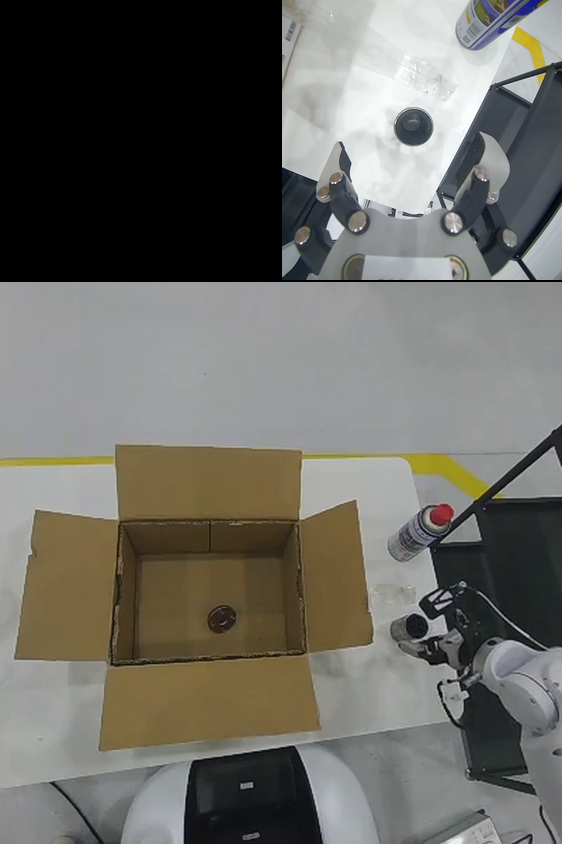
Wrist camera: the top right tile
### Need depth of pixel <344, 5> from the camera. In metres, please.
0.171 m

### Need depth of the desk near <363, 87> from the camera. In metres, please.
0.205 m

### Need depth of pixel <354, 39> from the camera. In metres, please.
0.185 m

